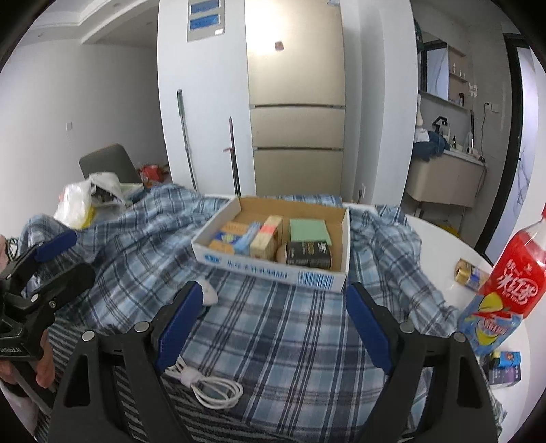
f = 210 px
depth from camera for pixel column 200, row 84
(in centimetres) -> 135.1 centimetres.
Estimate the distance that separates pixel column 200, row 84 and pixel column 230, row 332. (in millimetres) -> 1795 millimetres.
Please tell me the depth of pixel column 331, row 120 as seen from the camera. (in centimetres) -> 100.8 centimetres.
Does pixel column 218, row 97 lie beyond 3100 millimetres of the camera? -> No.
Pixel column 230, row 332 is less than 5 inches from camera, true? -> No.
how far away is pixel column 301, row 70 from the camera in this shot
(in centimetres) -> 87.0 centimetres.
